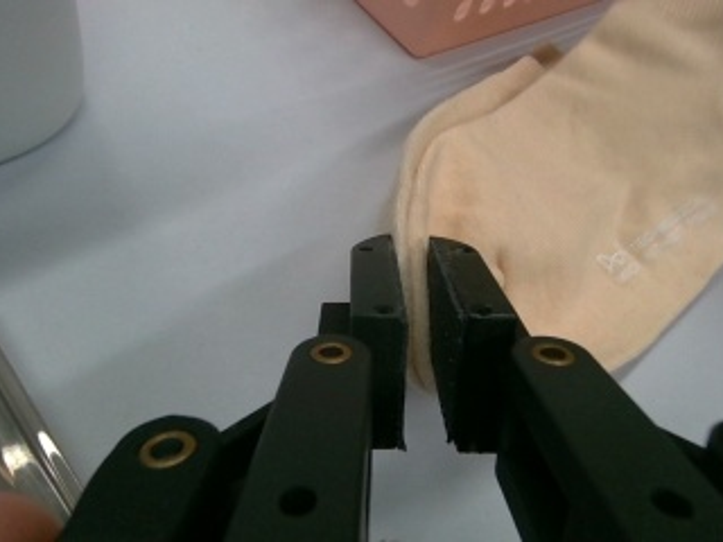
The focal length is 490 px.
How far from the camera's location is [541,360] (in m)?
0.069

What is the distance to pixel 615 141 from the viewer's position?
18.0cm

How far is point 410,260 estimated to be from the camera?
4.67 inches

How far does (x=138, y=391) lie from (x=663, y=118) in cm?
19.0

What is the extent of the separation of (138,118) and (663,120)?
17.8 centimetres

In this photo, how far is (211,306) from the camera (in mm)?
122

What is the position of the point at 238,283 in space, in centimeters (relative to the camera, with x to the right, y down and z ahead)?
(-3.2, 0.3, 12.7)

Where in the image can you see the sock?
[608, 170]

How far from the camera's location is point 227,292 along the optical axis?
4.92 inches

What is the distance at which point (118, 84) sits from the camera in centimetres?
14.9

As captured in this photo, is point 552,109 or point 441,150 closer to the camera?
point 441,150

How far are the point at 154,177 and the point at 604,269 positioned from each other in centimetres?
13.8

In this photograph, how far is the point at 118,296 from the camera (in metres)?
0.117

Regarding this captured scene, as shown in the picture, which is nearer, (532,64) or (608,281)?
(608,281)

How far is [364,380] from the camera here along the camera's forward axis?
6.6cm

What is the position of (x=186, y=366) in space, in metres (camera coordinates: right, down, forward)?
(-0.040, 0.022, 0.113)

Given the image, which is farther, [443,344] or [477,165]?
[477,165]

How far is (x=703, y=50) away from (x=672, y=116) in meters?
0.024
